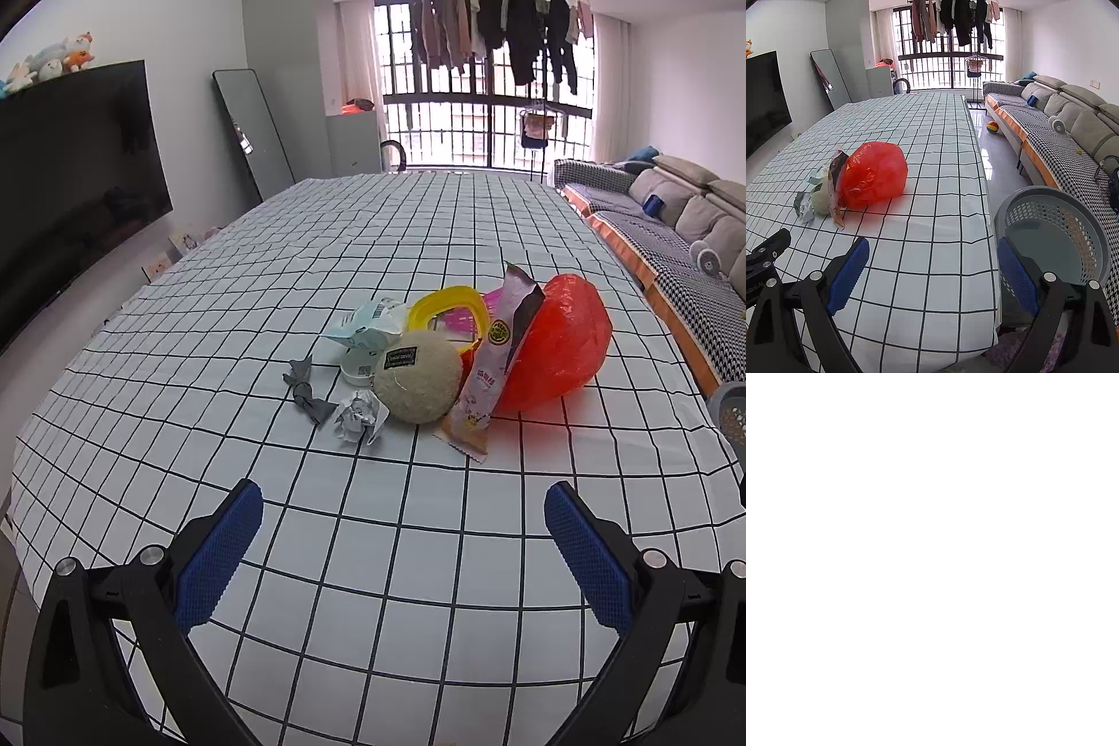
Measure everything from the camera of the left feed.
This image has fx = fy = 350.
From the lens, the red plastic bag at (559,356) is about 0.19 metres away.
As far as I can tell, the point at (619,206) is 1.69 metres from the camera.
The z-distance from the camera to the point at (609,395) is 0.25 metres.
The point at (578,559) is at a depth of 0.08 metres.
The point at (565,341) lies at roughly 0.19 metres from the camera.
A string stretched from the red plastic bag at (559,356) to the point at (368,307) would measure 0.17 metres.
